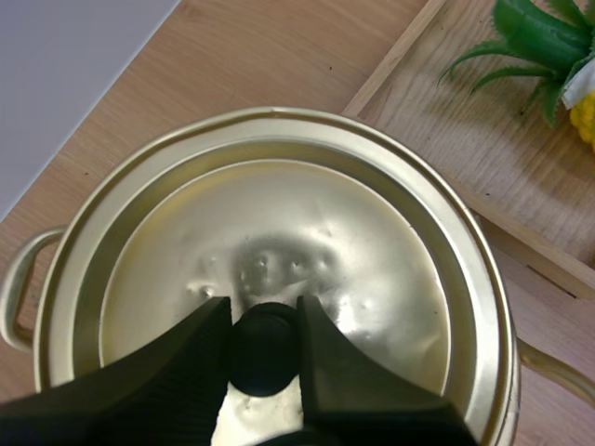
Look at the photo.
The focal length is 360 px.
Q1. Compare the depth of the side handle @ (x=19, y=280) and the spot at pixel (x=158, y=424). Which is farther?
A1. The side handle @ (x=19, y=280) sits farther back.

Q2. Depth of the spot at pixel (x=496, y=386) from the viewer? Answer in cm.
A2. Depth: 12.4 centimetres.

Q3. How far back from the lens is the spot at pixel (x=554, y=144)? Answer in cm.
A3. About 19.7 centimetres.

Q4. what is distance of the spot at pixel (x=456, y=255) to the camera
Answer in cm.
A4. Around 13.1 centimetres.

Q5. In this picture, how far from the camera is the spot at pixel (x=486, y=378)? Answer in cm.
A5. Looks like 12.6 centimetres.

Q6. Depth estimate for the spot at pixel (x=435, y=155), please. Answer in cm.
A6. About 20.4 centimetres.

